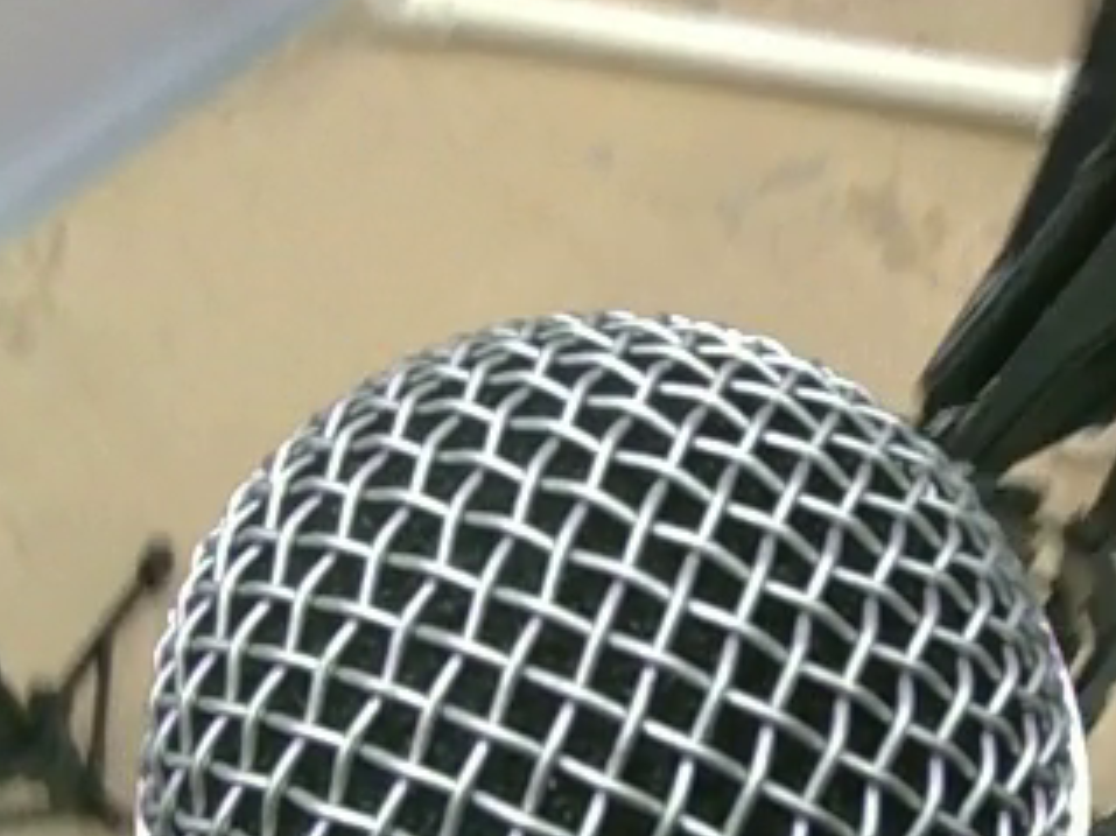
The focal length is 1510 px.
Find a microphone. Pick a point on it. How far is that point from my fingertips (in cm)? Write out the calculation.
Where the fingertips would meet: at (656, 827), depth ≈ 14.8 cm
Microphone: at (617, 813), depth ≈ 7.0 cm
Forward = object depth − fingertip depth = 7.0 − 14.8 = -7.8 cm
Right of the fingertips ≈ 0.2 cm
Down from the fingertips ≈ -1.3 cm
Total distance = √(forward² + right² + down²) = √((-7.8)² + 0.2² + (-1.3)²) = 7.9 cm
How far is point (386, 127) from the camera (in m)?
0.738
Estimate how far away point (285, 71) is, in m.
0.754
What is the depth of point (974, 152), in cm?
74.9
